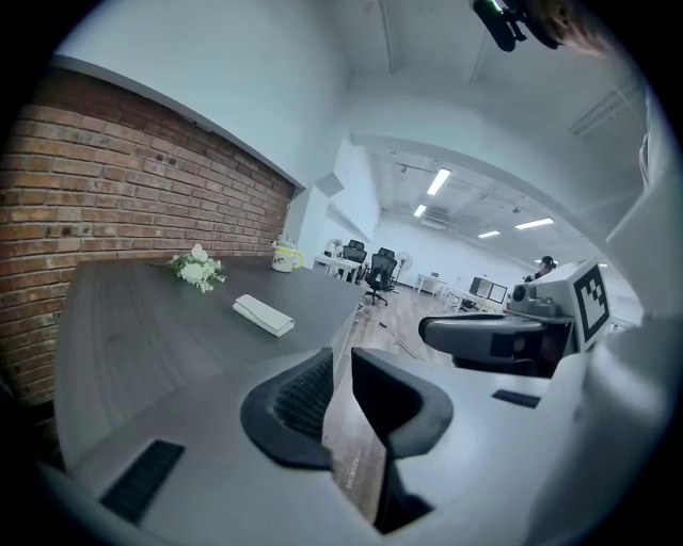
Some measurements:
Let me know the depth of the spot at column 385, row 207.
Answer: 207 inches
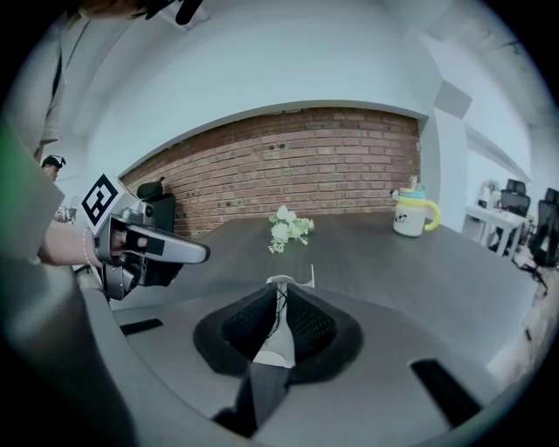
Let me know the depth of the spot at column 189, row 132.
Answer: 29 inches
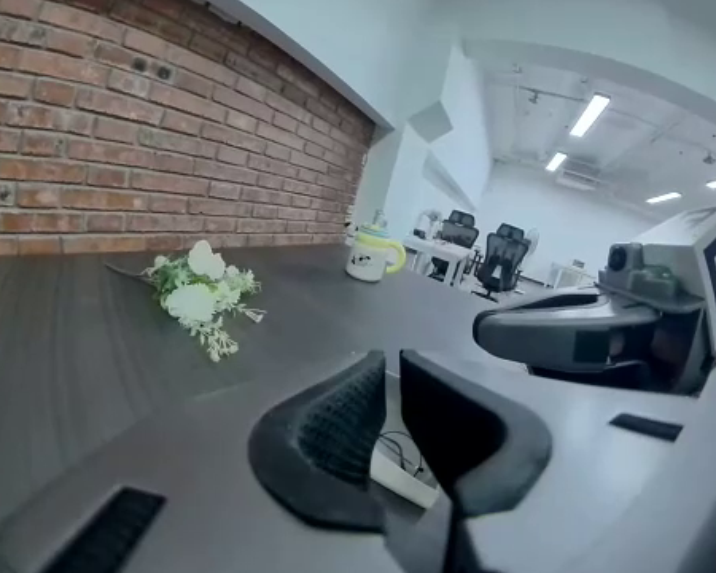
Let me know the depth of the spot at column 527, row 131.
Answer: 123 inches
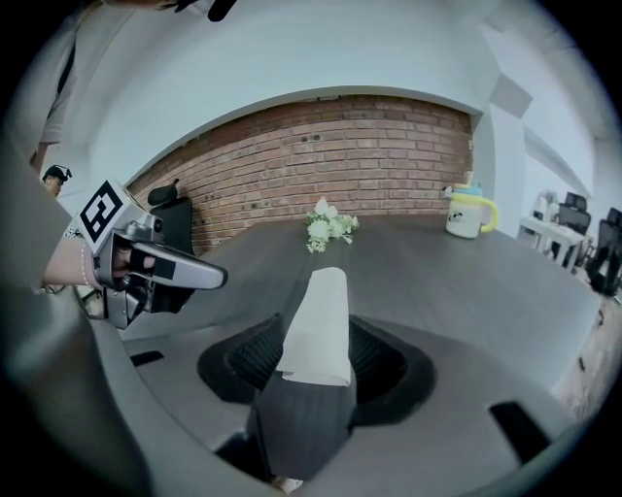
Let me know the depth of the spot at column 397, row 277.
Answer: 10 inches
